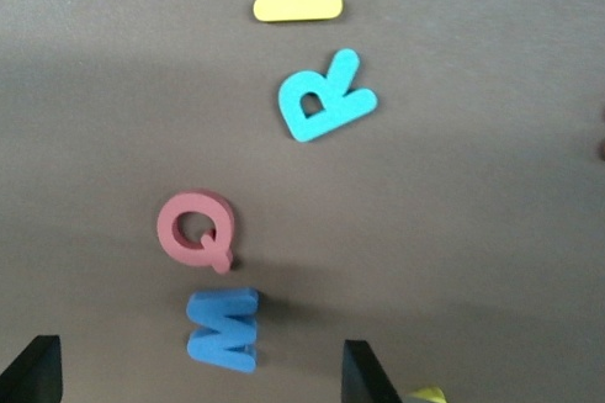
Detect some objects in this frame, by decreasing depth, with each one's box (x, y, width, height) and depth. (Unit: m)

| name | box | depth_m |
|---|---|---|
| blue letter M | [186, 288, 73, 84] | 0.211 |
| pink foam letter | [156, 190, 78, 84] | 0.201 |

